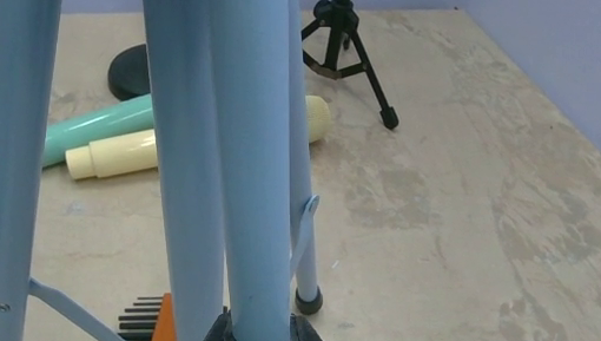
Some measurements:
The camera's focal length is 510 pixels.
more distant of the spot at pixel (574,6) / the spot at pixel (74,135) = the spot at pixel (574,6)
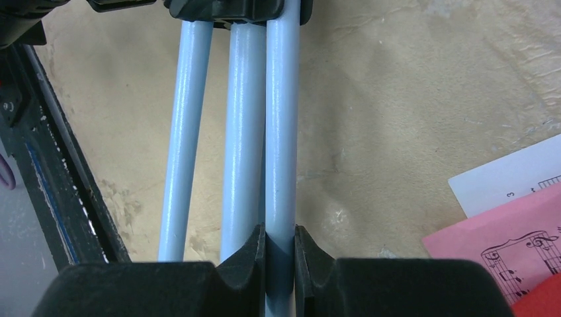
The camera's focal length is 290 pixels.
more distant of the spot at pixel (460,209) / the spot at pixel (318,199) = the spot at pixel (318,199)
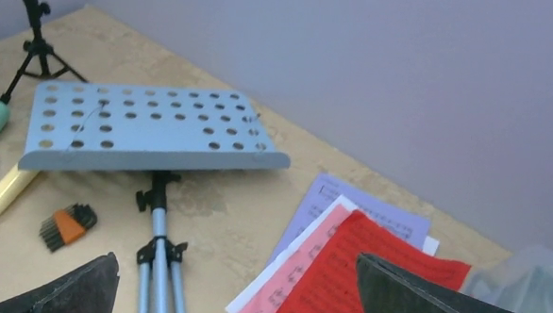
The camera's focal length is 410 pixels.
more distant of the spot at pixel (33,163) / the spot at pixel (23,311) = the spot at pixel (33,163)
